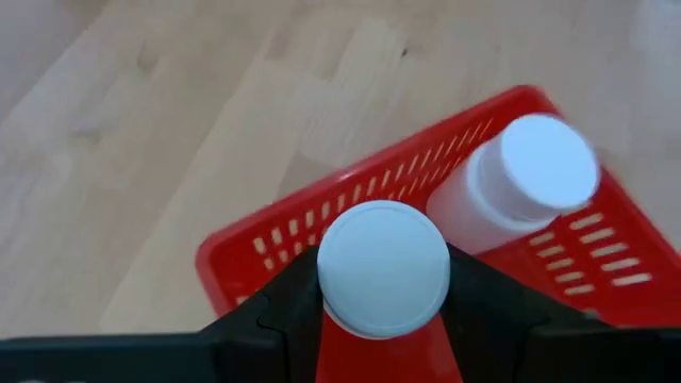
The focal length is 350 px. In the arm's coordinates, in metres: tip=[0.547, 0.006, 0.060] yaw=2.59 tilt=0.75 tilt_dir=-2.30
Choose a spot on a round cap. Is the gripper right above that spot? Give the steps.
Round cap: pixel (384, 264)
Where the gripper would land: (375, 255)
Error right in the image ≈ -0.002 m
Error up in the image ≈ -0.007 m
Image right, in the arm's axes = (cos(yaw), sin(yaw)) = (cos(2.59), sin(2.59)) = (-0.852, 0.524)
Image up, in the arm's axes = (-sin(yaw), cos(yaw)) = (-0.524, -0.852)
Move = error right × image right + error up × image up = -0.002 × (-0.852, 0.524) + (-0.007) × (-0.524, -0.852) = (0.005, 0.005) m
Goal = tip + move = (0.547, 0.006) + (0.005, 0.005) = (0.552, 0.011) m
Distance to move = √(0.005² + 0.005²) = 0.007 m
Lined up (within 0.02 m)? 0.007 < 0.02, so yes
